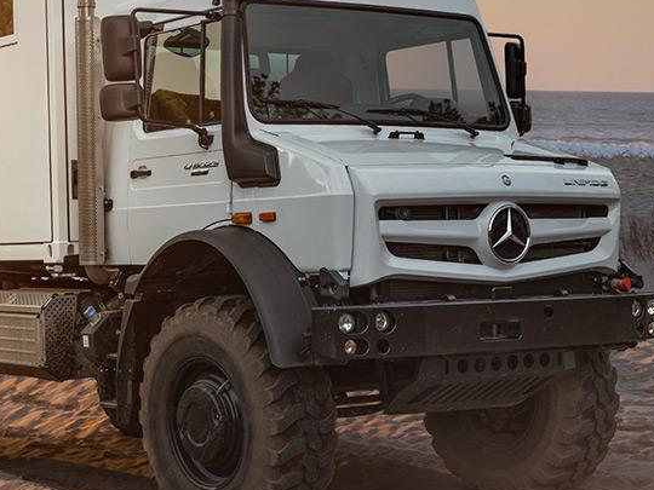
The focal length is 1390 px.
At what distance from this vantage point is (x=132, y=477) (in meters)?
10.2

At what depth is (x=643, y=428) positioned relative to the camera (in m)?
11.1

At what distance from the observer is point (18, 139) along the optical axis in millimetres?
9759

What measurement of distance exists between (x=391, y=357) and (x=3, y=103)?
3994mm

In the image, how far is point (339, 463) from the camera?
10.4 meters

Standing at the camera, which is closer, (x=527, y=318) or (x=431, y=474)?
(x=527, y=318)

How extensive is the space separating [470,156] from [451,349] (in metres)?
1.33

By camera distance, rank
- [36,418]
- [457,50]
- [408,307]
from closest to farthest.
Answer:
[408,307], [457,50], [36,418]

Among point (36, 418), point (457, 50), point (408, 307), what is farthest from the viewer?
point (36, 418)

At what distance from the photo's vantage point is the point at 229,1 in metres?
7.99

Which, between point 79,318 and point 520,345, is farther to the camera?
point 79,318

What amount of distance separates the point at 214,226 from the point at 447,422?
2407 mm

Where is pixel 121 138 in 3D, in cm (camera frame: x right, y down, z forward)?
(-136, -71, 915)

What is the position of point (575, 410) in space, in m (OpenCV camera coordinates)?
(1.55, 1.04, 8.76)

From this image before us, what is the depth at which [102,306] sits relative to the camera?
9796 mm

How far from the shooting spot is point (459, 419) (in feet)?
31.2

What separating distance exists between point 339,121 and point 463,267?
3.92ft

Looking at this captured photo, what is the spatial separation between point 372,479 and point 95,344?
7.27 ft

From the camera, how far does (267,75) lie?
8.24 m

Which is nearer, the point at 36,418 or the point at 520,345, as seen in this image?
the point at 520,345

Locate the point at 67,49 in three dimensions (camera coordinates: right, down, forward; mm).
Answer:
(-1745, -1316, 9263)

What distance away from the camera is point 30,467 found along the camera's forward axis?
10.7 m

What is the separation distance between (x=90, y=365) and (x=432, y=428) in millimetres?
2403
